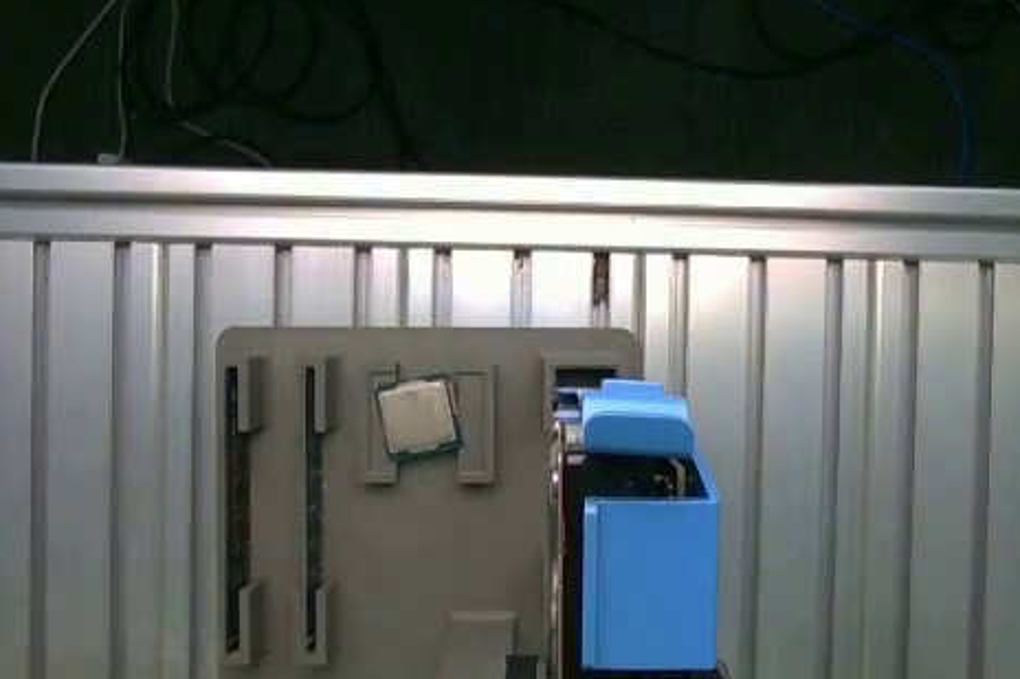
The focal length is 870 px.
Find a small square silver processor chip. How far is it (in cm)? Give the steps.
Pixel: (416, 407)
Edge pixels: (412, 380), (425, 454)
Span in pixels = √((425 − 412)² + (454 − 380)²) = 75 px
True span ≈ 3.6 cm
Depth = focal length × true span ÷ span in pixels = 870 × 3.6 ÷ 75 = 41.8 cm
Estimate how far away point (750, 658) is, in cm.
44.4
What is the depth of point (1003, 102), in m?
1.307
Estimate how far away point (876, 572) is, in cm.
44.6
